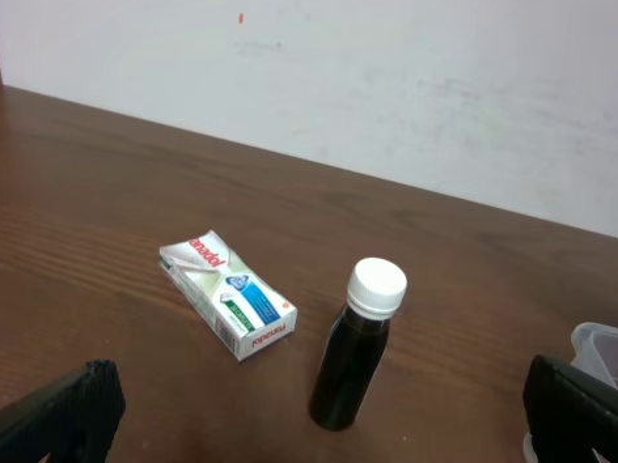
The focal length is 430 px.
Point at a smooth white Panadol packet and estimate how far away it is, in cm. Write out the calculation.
Pixel: (248, 313)
Endpoints: (199, 312), (249, 270)
Span in pixels = sqrt((249 - 199)^2 + (312 - 270)^2) = 65 px
Real span ≈ 4.8 cm
Distance = focal length * real span / span in pixels = 430 * 4.8 / 65 = 31.8 cm
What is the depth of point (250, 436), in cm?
25.3
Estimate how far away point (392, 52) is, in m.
0.526
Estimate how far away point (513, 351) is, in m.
0.362
